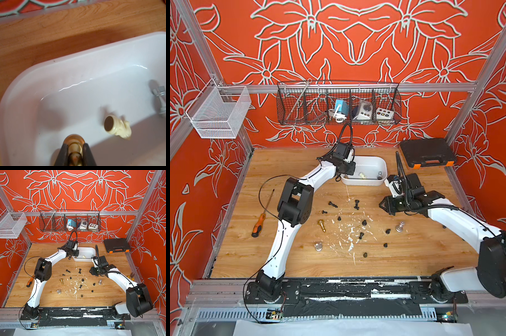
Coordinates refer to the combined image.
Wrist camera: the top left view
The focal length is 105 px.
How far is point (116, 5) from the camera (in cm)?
23.2
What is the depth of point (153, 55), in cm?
16.6
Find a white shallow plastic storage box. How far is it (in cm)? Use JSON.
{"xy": [85, 63], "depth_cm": 13.0}
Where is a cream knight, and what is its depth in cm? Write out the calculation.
Location: (117, 128)
Opposite edges: (104, 121), (131, 133)
Span in pixels = sqrt((131 - 104)^2 + (133 - 121)^2) = 30 px
True span ≈ 4.4 cm
Distance = focal length * true span / span in pixels = 105 * 4.4 / 30 = 15.4 cm
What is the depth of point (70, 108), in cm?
15.8
